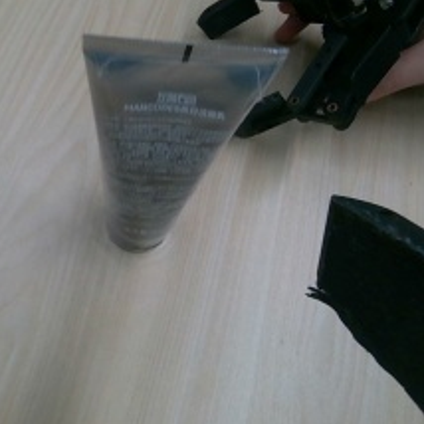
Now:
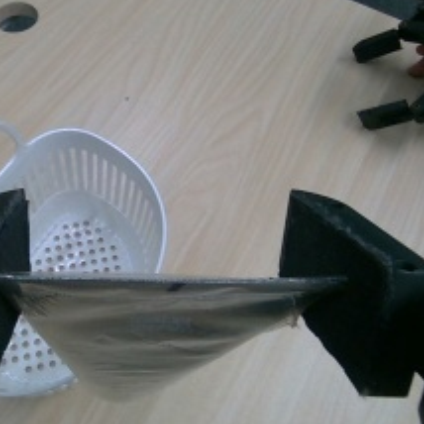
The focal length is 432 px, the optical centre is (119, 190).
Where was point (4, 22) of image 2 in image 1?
out of view
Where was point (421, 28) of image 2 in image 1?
out of view
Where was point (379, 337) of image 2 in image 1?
on the gripper
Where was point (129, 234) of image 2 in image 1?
out of view
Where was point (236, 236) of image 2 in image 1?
[68, 373]
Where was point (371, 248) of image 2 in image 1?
on the gripper
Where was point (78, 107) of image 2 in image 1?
out of view
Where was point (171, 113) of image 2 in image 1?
out of view
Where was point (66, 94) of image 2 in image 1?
out of view
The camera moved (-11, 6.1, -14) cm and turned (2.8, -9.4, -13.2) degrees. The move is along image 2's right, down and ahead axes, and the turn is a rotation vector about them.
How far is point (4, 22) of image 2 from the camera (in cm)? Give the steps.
Same point in image 1: out of view, so can't triangulate
Estimated depth ≈ 49.3 cm
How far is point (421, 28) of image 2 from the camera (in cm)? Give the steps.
Same point in image 1: out of view, so can't triangulate
Estimated depth ≈ 40.0 cm
